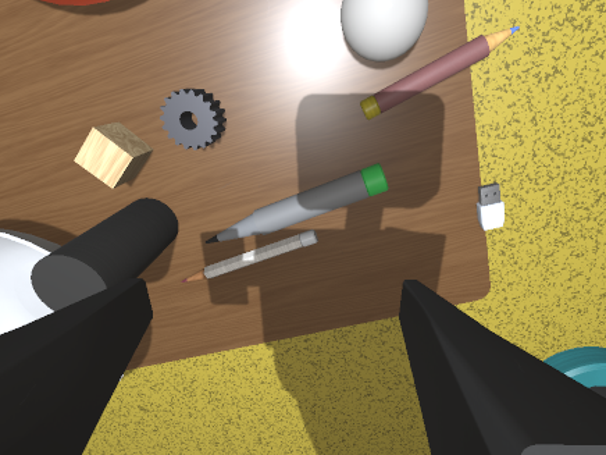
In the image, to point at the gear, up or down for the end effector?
up
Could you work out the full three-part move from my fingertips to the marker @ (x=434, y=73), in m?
0.077 right, 0.067 up and 0.119 forward
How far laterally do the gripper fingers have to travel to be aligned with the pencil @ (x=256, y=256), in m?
0.032 left
